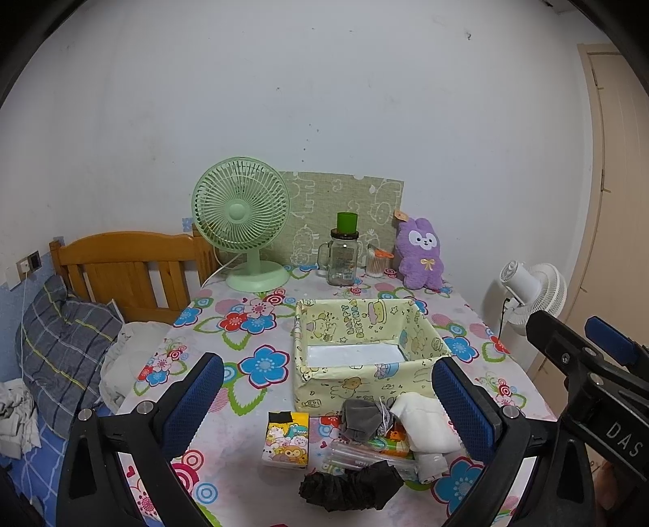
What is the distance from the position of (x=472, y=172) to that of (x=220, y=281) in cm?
85.7

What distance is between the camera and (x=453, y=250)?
788mm

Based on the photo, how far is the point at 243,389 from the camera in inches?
13.15

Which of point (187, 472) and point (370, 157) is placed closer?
point (187, 472)

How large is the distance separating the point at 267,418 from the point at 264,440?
0.035 m

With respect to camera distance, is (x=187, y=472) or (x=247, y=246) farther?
(x=247, y=246)

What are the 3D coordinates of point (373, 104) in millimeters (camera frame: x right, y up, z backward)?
(132, 513, -575)

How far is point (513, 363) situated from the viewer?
0.386 metres

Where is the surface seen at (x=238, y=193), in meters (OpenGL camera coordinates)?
(-0.179, 0.180, -0.459)

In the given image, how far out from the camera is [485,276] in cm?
84.0

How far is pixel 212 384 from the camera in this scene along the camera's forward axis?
0.093m

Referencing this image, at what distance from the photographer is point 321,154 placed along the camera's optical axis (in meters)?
0.640

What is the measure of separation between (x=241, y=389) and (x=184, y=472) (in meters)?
0.159

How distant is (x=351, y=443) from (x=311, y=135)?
71.0cm

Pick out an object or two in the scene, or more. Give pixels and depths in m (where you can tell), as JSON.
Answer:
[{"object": "green lid", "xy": [347, 223], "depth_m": 0.601}, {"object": "mint-green desk fan", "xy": [243, 227], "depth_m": 0.493}, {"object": "wooden bed headboard", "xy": [125, 267], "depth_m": 0.699}, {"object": "grey plaid pillow", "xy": [60, 348]}, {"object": "purple plush rabbit", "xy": [419, 255], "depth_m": 0.655}, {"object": "green patterned board", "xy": [344, 203], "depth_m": 0.707}]

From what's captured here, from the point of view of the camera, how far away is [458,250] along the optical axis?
2.585 ft

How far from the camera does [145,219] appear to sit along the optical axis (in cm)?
66.3

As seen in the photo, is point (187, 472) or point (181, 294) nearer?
point (187, 472)
